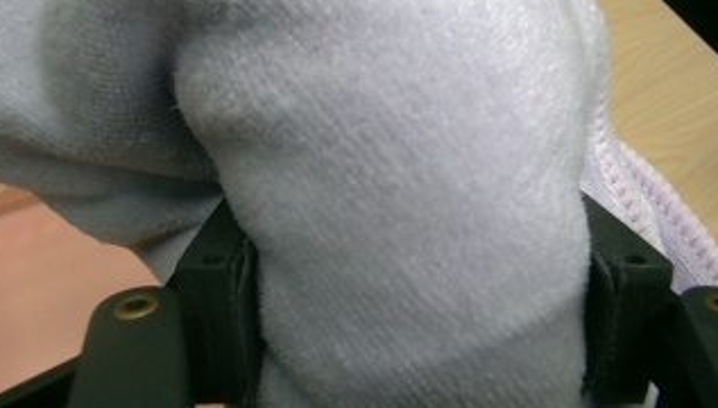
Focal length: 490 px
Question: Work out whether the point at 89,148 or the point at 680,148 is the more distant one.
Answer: The point at 680,148

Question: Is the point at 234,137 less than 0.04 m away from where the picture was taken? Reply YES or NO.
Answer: NO

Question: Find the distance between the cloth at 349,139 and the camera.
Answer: 0.062 m

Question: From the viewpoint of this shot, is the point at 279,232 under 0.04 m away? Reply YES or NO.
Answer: NO

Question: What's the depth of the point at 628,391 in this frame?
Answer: 0.074 m

